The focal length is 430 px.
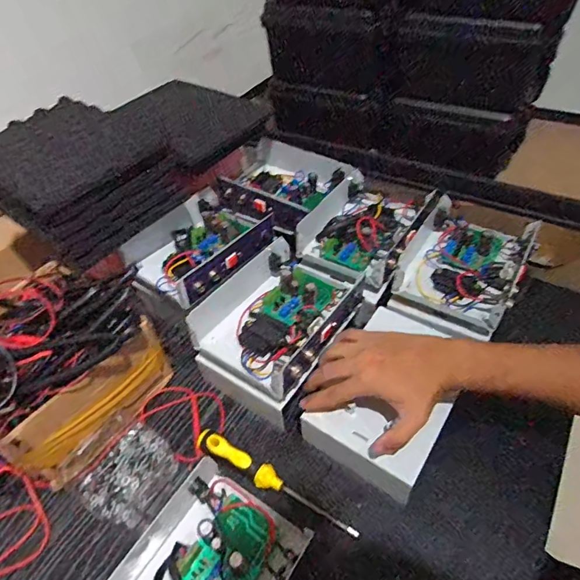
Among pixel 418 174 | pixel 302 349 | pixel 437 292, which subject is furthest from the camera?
pixel 418 174

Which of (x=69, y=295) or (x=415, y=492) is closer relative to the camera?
(x=415, y=492)

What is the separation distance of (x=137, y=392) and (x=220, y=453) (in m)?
0.143

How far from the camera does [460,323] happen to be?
22.72 inches

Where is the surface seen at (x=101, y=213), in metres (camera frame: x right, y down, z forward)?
(-0.276, -0.112, 0.633)

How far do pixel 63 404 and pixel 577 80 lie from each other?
0.915 meters

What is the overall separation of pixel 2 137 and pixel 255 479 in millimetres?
625

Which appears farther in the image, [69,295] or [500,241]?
[500,241]

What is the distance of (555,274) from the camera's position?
3.445ft

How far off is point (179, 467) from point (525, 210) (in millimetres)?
670

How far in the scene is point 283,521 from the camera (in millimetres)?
472

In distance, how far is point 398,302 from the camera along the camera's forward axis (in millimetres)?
619

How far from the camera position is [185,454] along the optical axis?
54.8 cm

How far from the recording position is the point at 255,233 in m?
0.679

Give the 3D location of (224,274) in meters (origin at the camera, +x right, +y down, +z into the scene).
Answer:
(-0.097, -0.023, 0.642)

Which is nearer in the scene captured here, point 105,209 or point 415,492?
point 415,492

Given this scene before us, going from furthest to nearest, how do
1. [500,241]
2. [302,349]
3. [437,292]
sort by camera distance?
[500,241] > [437,292] > [302,349]

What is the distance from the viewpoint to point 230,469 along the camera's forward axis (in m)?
0.531

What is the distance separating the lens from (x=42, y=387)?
475mm

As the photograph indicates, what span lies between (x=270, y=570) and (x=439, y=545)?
0.184 meters

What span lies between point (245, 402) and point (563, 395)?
376 millimetres

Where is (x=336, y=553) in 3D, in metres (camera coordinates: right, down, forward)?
(0.051, 0.285, 0.468)

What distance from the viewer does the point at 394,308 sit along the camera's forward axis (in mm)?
620
